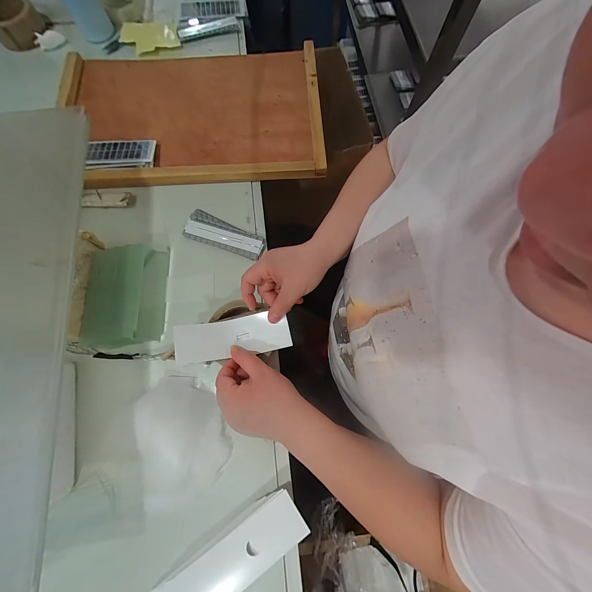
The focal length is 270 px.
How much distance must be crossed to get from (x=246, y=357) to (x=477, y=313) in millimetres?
241

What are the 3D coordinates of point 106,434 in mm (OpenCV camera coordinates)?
(-254, 185, 365)

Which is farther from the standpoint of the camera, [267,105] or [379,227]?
[267,105]

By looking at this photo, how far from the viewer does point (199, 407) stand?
1.211ft

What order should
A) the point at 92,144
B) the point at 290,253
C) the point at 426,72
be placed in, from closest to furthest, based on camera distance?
1. the point at 290,253
2. the point at 92,144
3. the point at 426,72

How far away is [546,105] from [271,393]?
32.2 centimetres

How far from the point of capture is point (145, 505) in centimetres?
33.9

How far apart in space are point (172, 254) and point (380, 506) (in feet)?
1.413

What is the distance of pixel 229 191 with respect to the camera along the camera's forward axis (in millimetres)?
485

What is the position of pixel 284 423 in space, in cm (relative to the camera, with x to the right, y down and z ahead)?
(-1.2, 13.2, 28.3)

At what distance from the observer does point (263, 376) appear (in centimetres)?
31.2

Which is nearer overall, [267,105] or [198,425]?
[198,425]

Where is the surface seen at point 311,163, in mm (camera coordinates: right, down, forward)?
(26, -227, 466)

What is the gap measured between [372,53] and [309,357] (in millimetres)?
1288

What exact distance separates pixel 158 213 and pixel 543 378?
52.8cm

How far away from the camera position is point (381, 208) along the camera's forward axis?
12.39 inches

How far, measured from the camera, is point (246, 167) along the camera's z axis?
464mm

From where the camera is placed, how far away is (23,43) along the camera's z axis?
544 millimetres

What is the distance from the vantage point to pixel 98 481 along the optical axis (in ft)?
1.142

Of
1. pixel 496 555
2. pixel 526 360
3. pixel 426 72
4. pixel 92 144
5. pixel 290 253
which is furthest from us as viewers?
pixel 426 72

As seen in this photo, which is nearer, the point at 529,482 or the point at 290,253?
the point at 529,482

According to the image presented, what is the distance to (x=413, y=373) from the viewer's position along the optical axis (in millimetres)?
245

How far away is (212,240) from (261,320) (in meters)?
0.171
